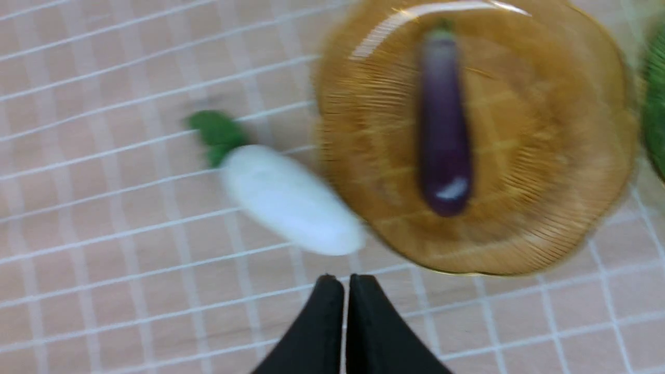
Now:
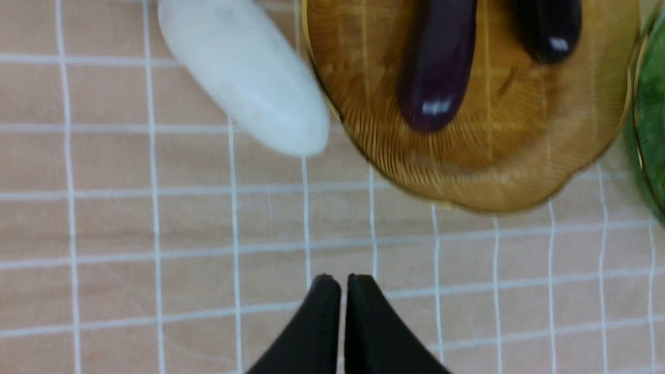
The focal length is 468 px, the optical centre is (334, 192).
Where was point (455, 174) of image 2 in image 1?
[485, 242]
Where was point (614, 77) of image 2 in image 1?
[622, 121]
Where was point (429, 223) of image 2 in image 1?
[473, 288]
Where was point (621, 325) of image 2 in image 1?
out of view
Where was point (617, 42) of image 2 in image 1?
[617, 89]
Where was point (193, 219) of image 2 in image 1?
[277, 317]
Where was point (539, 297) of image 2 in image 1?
[605, 342]
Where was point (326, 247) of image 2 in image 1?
hidden
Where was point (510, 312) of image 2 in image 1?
[576, 360]
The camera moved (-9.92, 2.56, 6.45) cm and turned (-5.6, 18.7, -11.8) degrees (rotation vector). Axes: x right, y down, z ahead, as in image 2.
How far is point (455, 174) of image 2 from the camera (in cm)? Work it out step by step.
Same point in image 1: (485, 242)
Lens distortion: small
Corrected for the turn = (485, 242) rotated by (5.6, -18.7, 11.8) degrees = (320, 208)
Parallax in x = 320 - 455 = -135 px
Pixels from centre = 320 - 334 = -14 px
Depth = (focal length × move right - pixels from centre × move ahead) / parallax = (468 × (-9.92) - (-14) × 6.45) / (-135) = (-4642.56 - (-90.3)) / (-135) = -4552.26 / (-135) = 33.7 cm
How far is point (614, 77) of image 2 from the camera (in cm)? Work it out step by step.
Same point in image 1: (622, 121)
Lens distortion: small
Corrected for the turn = (622, 121) rotated by (5.6, -18.7, 11.8) degrees = (456, 125)
Parallax in x = 456 - 614 = -158 px
Pixels from centre = 456 - 334 = 122 px
Depth = (focal length × move right - pixels from centre × move ahead) / parallax = (468 × (-9.92) - 122 × 6.45) / (-158) = (-4642.56 - 786.9) / (-158) = -5429.46 / (-158) = 34.4 cm
